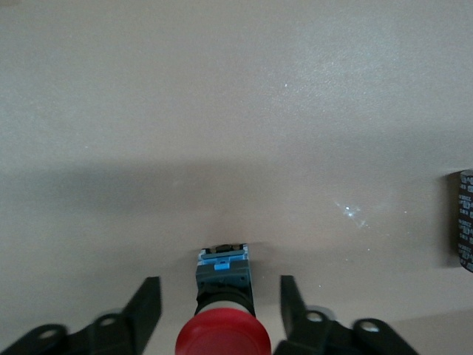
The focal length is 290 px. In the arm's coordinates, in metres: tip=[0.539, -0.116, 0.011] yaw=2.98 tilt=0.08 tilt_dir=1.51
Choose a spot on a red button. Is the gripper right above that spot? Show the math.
Red button: at (222, 336)
Where the gripper would land: (222, 270)
Error right in the picture ≈ 0.004 m
Error up in the picture ≈ 0.012 m, after correcting for the viewing angle (in raw pixels, the point is below the landing spot)
Picture right, in the arm's axes = (cos(yaw), sin(yaw)) = (cos(2.98), sin(2.98)) = (-0.987, 0.161)
Picture up, in the arm's axes = (-sin(yaw), cos(yaw)) = (-0.161, -0.987)
Move = error right × picture right + error up × picture up = 0.004 × (-0.987, 0.161) + 0.012 × (-0.161, -0.987) = (-0.006, -0.011) m
Goal = tip + move = (0.539, -0.116) + (-0.006, -0.011) = (0.533, -0.127) m
Length of the move = √((-0.006)² + (-0.011)²) = 0.013 m
Lined up (within 0.02 m)? 0.013 < 0.02, so yes
